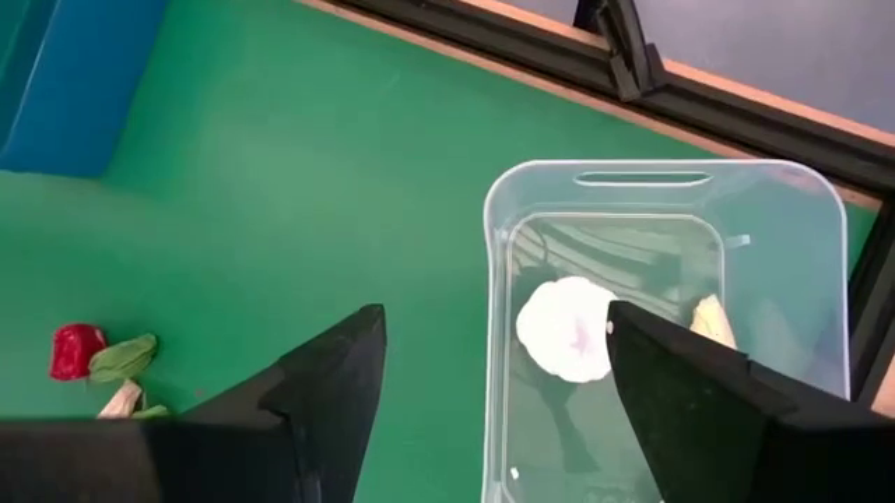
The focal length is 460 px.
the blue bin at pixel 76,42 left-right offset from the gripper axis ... Left: 0.227 m
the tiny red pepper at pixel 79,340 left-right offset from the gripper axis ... Left: 0.242 m
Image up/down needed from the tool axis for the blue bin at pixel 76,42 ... Up
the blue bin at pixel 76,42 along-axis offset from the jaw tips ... 0.192 m
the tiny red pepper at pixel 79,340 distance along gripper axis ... 0.149 m
